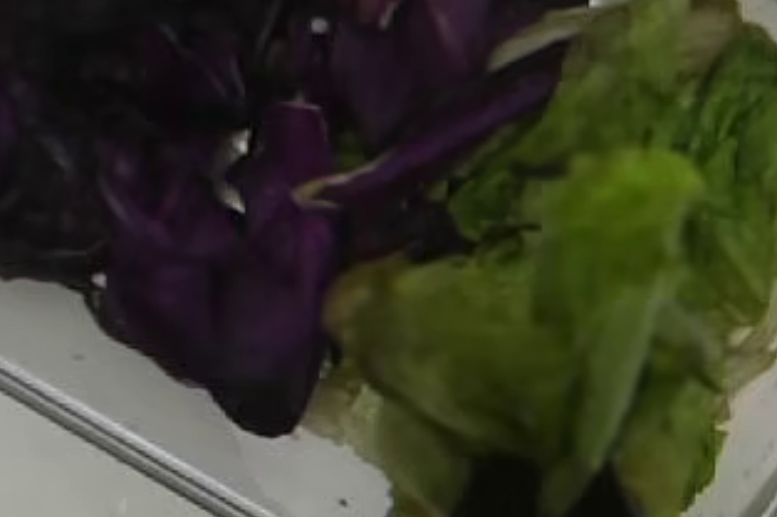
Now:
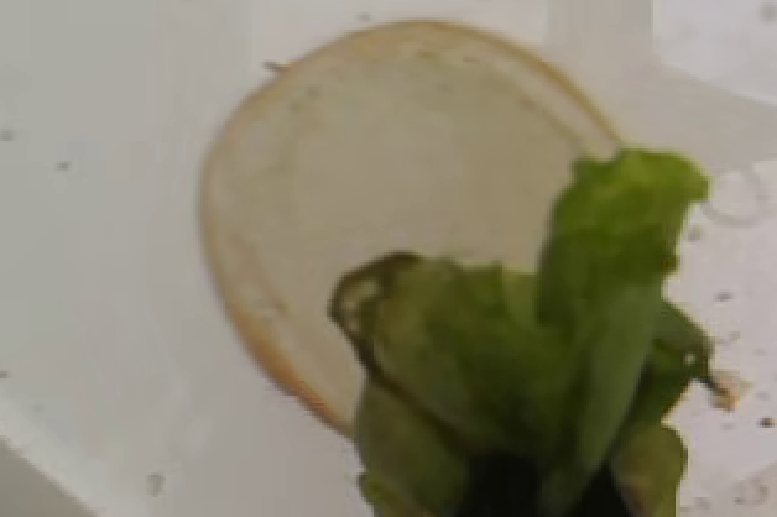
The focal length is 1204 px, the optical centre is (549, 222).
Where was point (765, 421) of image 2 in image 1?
out of view
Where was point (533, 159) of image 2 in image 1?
out of view
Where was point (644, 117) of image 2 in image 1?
out of view
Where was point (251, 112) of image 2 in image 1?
out of view
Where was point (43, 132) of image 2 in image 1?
out of view
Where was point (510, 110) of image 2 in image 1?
out of view
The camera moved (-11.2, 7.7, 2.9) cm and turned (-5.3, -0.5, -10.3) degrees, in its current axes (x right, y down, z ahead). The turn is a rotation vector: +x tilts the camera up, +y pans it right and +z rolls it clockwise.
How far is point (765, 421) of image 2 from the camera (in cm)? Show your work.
Same point in image 1: out of view, so can't triangulate
Estimated depth ≈ 26.5 cm
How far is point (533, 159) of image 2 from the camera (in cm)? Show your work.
Same point in image 1: out of view, so can't triangulate
Estimated depth ≈ 24.1 cm
